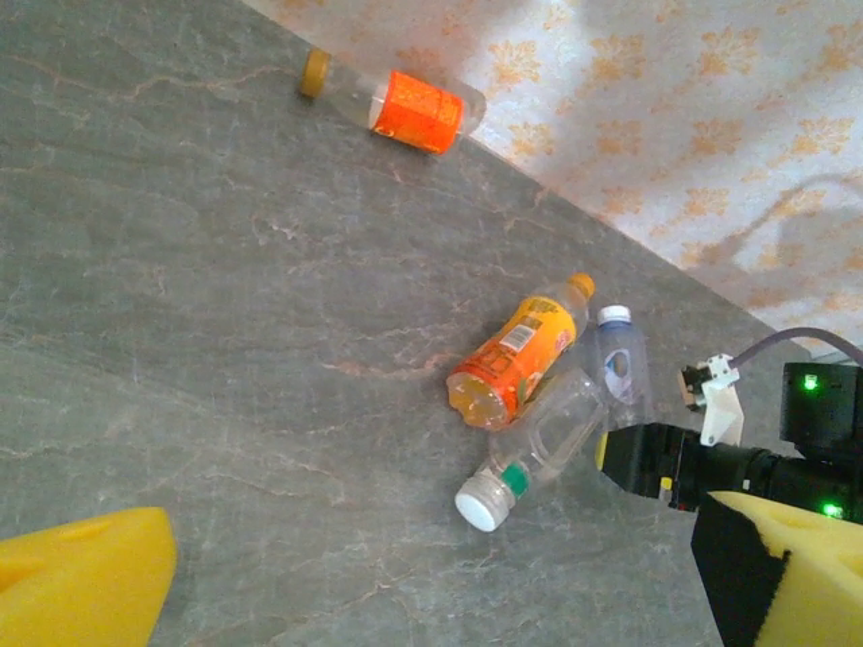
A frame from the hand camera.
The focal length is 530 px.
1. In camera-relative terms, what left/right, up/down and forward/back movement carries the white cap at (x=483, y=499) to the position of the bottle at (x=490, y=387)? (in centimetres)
0.7 to the right, then 8.3 up, then 1.5 forward
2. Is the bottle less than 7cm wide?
yes
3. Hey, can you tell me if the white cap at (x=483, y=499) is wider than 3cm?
yes
